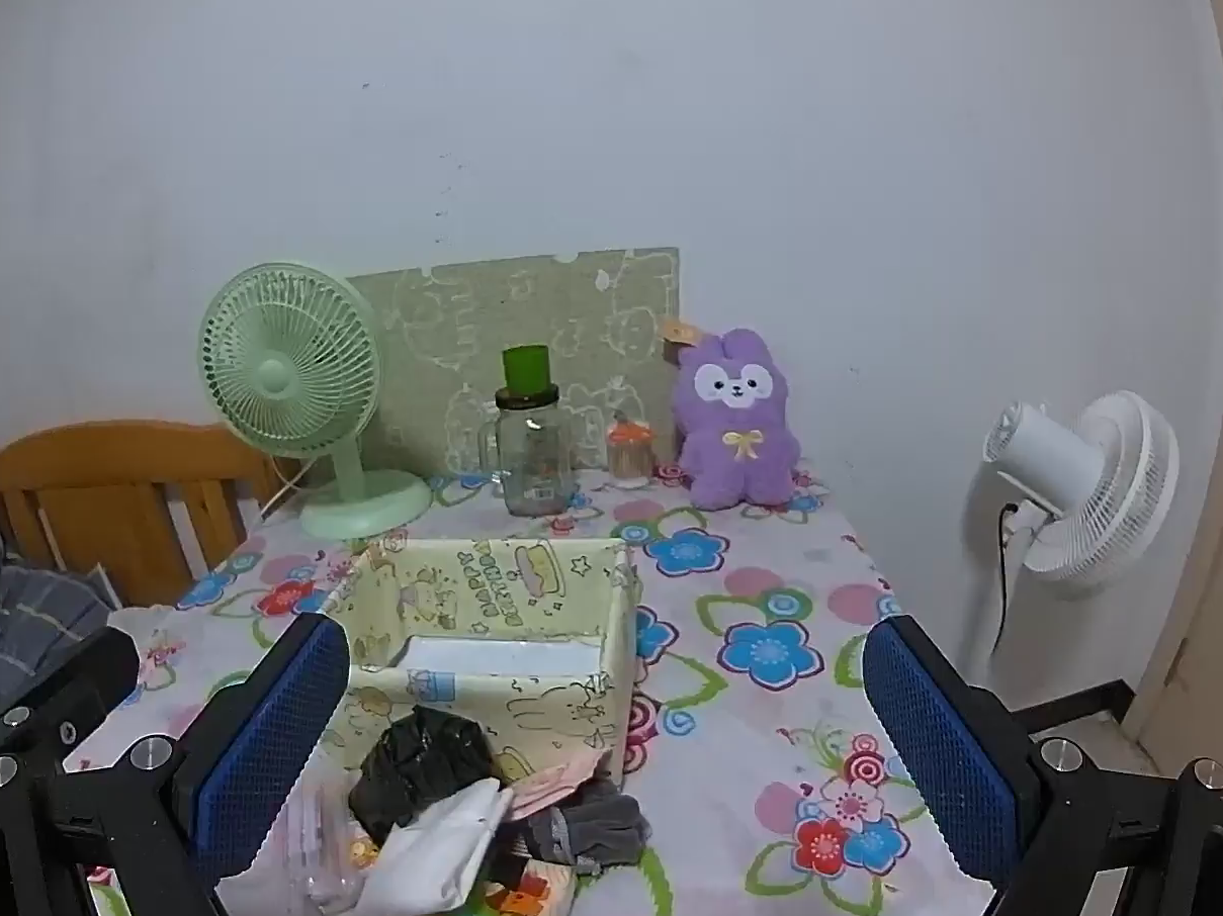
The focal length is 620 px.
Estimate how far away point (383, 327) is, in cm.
78.1
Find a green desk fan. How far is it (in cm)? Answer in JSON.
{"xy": [291, 372], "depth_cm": 56.4}
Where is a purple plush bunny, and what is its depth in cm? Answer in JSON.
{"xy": [729, 403], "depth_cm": 68.8}
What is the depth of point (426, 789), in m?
0.280
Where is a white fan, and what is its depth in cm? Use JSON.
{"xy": [1101, 476], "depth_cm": 59.8}
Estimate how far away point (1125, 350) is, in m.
0.745
